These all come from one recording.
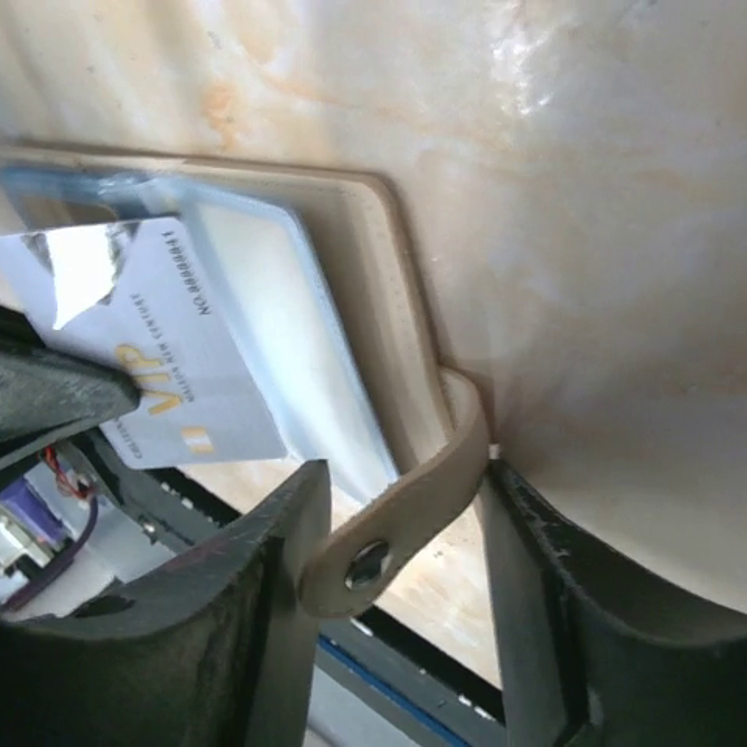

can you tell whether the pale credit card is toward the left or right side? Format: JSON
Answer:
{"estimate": "left"}
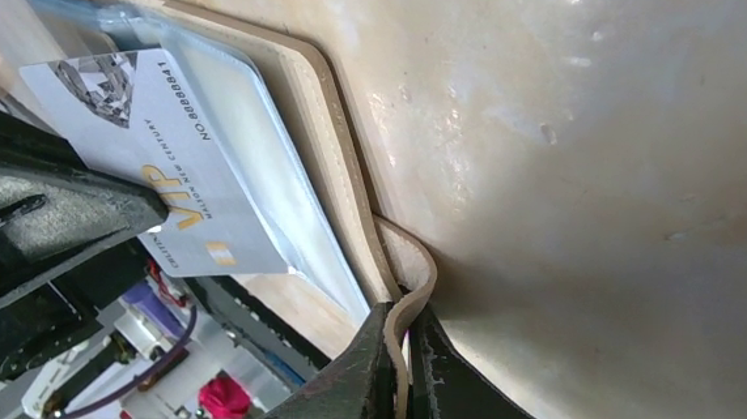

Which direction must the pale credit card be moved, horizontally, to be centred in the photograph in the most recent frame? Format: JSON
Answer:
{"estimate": "right"}
